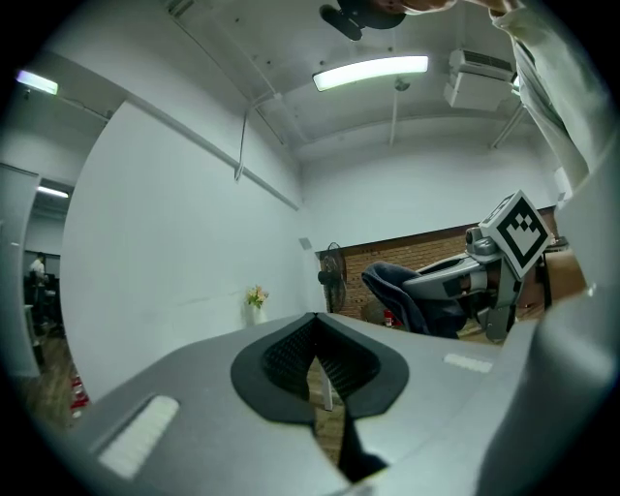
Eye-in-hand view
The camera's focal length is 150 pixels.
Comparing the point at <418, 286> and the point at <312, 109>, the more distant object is the point at <312, 109>.
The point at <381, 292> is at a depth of 18 cm.
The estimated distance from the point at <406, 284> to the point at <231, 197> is 129 cm.
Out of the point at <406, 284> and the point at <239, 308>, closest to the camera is the point at <406, 284>.
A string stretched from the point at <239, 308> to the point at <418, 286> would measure 115 cm.
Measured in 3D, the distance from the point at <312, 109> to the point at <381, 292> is 248 cm.
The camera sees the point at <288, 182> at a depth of 202 cm.
